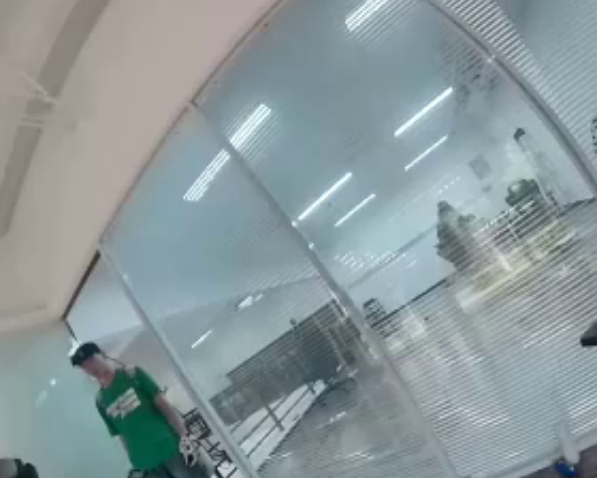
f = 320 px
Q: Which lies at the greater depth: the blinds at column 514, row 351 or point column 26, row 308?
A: Point column 26, row 308
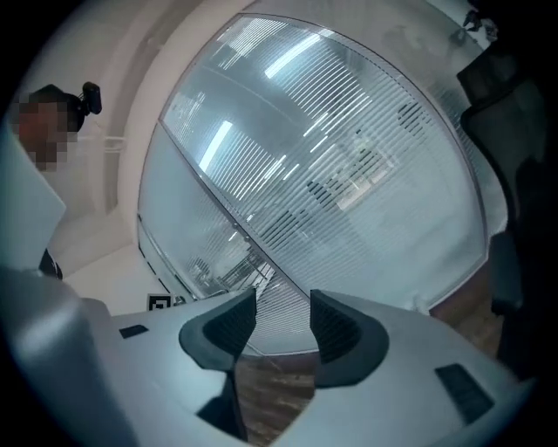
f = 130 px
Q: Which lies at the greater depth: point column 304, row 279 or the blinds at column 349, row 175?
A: Point column 304, row 279
